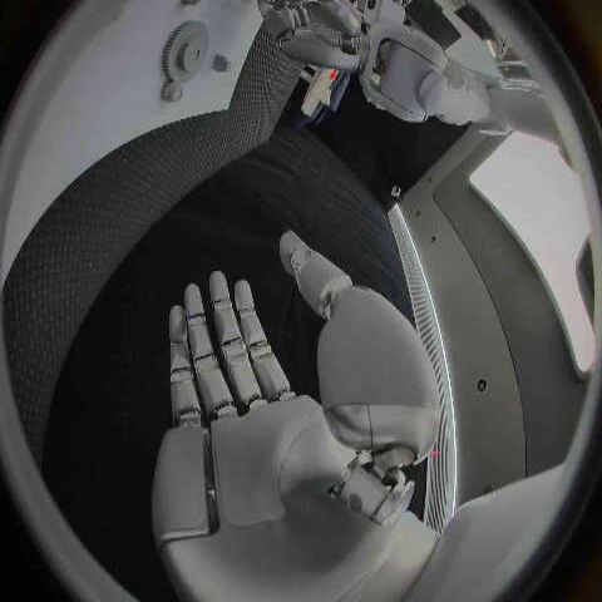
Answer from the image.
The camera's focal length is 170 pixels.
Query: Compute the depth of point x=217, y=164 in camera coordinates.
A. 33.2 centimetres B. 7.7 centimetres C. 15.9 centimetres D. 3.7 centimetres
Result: A
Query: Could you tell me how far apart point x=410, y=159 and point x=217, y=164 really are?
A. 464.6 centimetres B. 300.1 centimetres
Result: B
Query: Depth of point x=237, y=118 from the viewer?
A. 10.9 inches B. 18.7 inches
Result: A
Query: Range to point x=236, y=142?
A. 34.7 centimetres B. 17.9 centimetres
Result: A
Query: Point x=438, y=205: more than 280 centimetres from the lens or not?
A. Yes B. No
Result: B
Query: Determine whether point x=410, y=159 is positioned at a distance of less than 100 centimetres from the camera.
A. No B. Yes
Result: A
